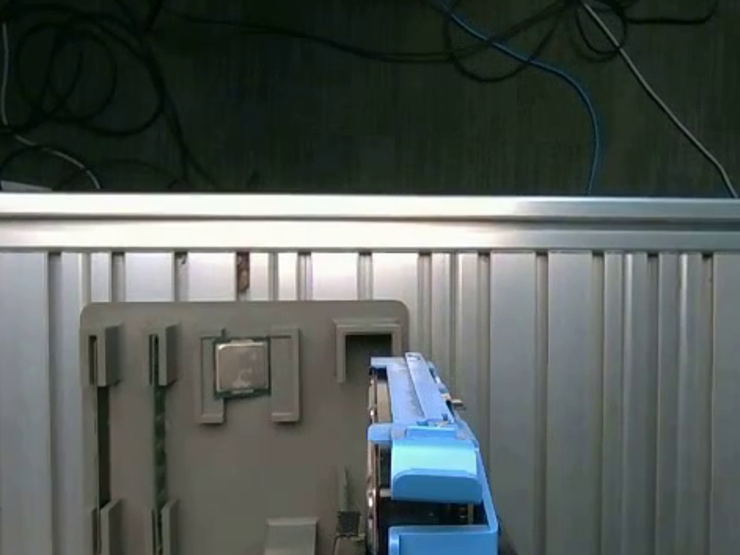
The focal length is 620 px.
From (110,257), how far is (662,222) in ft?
1.20

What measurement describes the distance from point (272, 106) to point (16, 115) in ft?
1.59

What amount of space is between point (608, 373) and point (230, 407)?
0.829 ft

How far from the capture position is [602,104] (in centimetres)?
125.1

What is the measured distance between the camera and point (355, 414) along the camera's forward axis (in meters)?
0.40

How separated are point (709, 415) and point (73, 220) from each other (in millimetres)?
444

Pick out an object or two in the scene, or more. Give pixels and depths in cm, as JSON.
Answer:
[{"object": "grey fixture plate", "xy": [244, 455], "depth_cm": 39.5}, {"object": "disk", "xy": [431, 535], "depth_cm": 11.0}, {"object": "floor", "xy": [360, 124], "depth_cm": 123.3}]

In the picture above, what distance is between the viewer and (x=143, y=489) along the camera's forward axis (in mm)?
390

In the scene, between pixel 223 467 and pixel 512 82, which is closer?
pixel 223 467

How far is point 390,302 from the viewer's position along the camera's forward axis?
1.327ft

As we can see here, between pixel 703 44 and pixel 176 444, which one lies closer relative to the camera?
pixel 176 444

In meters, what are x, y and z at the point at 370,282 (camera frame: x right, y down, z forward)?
(0.000, 0.003, 0.409)

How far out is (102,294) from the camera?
39.9cm

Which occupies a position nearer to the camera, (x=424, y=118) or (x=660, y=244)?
(x=660, y=244)

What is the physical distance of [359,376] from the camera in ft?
1.31

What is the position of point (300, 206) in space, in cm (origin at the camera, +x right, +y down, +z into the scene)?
(-4.5, -4.6, 40.7)

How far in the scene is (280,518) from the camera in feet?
1.30

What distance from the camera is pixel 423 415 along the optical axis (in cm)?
14.3
